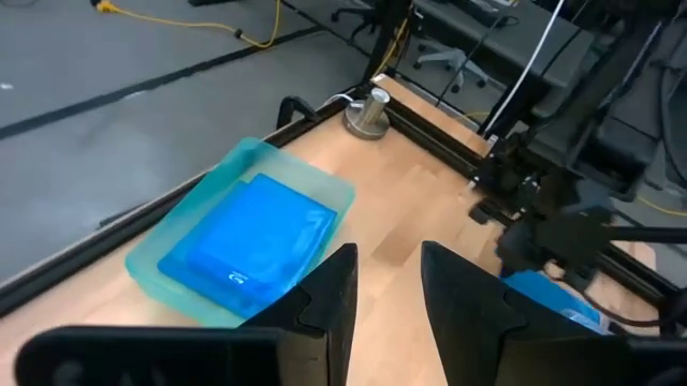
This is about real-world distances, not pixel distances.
Input: Distance of point (113, 322) relative to point (289, 149)? Answer in a sentence.
Output: The distance is about 14.6 in.
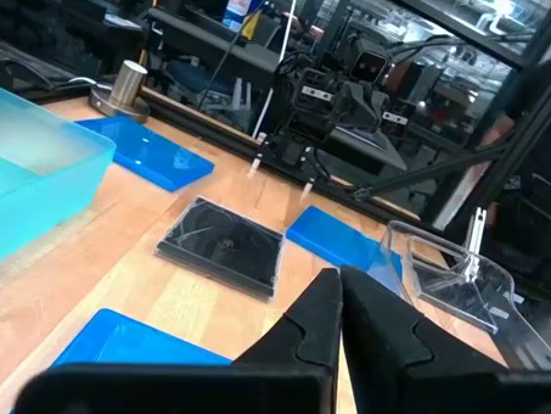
Input: Distance of point (146, 91) relative to point (101, 190)? Answer in a sentence.
Output: The distance is about 15.8 in.
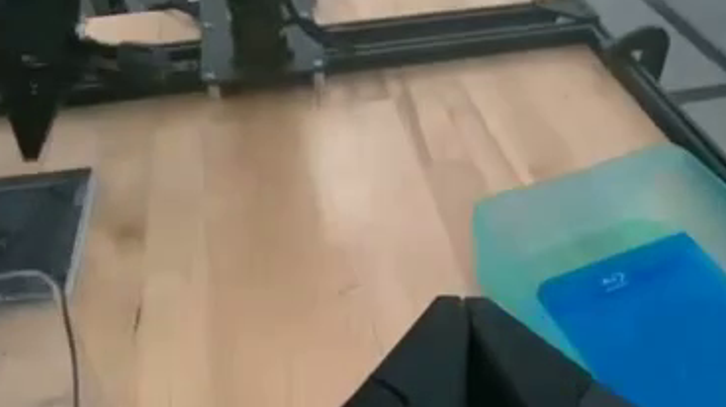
Input: Distance of point (95, 190) relative to point (453, 74)? Answer in a sentence.
Output: The distance is about 14.7 in.
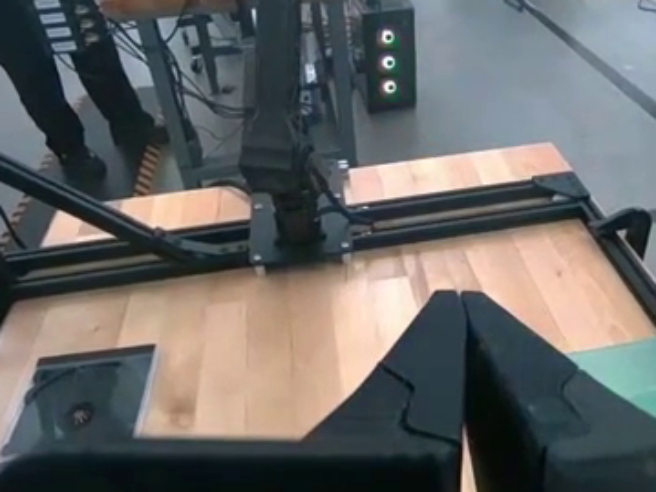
Input: Distance of point (647, 19) relative to point (33, 136)? Answer in a sentence.
Output: The distance is about 141.1 in.
